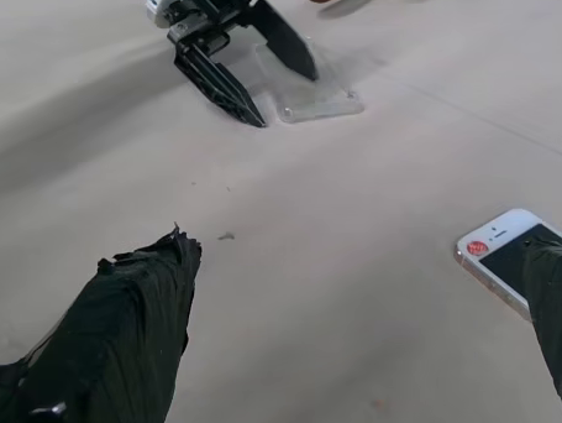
Give me the difference in range between point 206,66 and point 461,269, the first being farther. Answer in cm. Digits only.
11.2
Give me the difference in range between point 210,62 and the smartphone at pixel 498,254, the first being farther. Answer in cm. Digits only.
11.1
Give me the difference in range between point 61,113 and point 519,199, the first being farther. Answer in cm. Digits only.
9.6
Does point 362,31 lie beyond 90 cm of the camera? Reply YES or NO.
NO.
Work out how far point 110,115 is from the camera's viewpoint. Answer in cm. Digits only.
35.2
